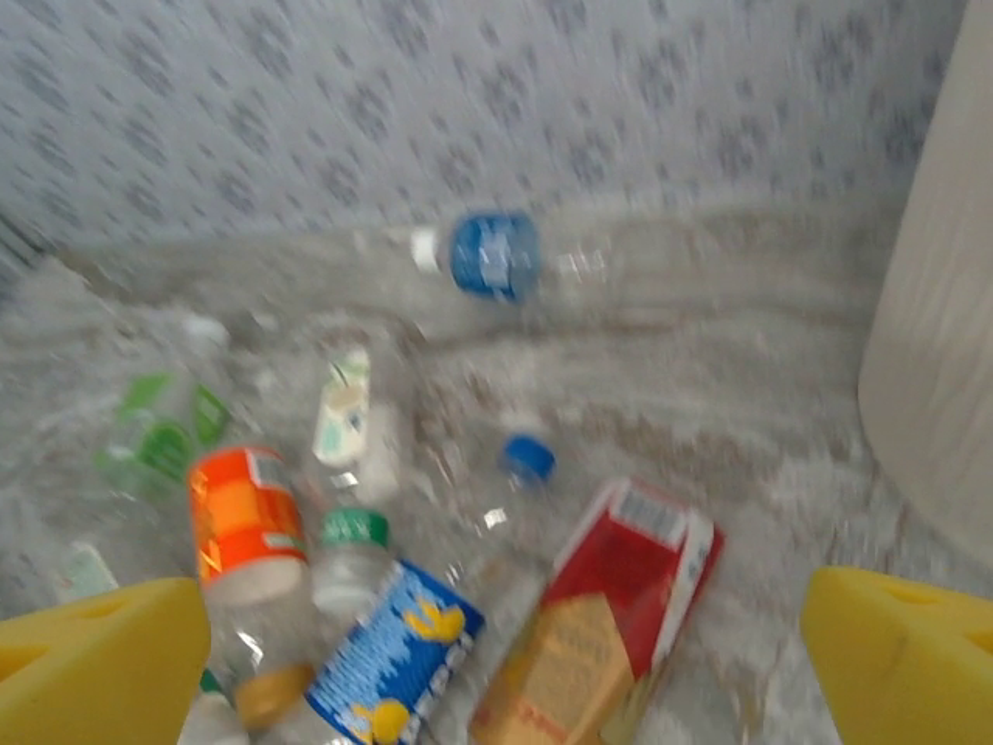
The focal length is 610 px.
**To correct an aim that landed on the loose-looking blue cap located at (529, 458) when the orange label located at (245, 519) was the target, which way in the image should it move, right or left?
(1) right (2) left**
2

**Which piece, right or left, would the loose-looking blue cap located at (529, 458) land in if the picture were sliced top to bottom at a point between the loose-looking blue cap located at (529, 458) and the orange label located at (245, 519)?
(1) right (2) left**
1

